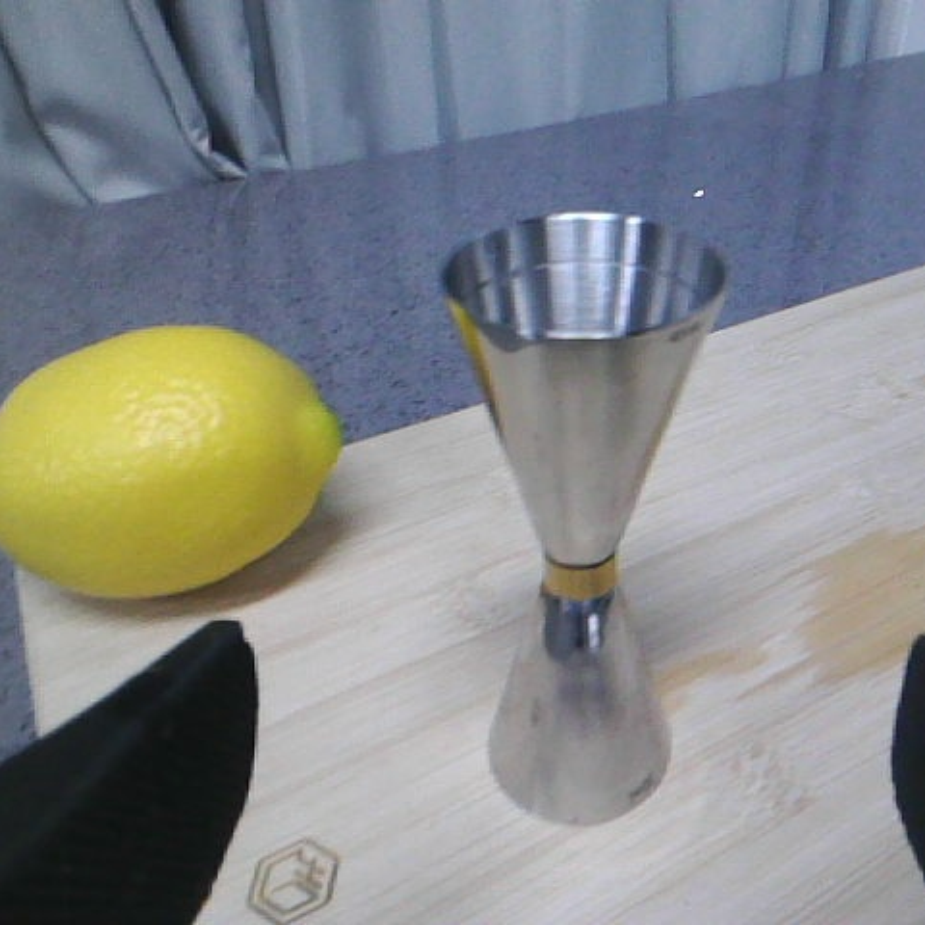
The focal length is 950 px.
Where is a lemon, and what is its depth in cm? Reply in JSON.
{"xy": [162, 453], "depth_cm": 21.7}
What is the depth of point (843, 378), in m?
0.35
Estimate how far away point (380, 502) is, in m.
0.28
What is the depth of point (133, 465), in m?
0.22
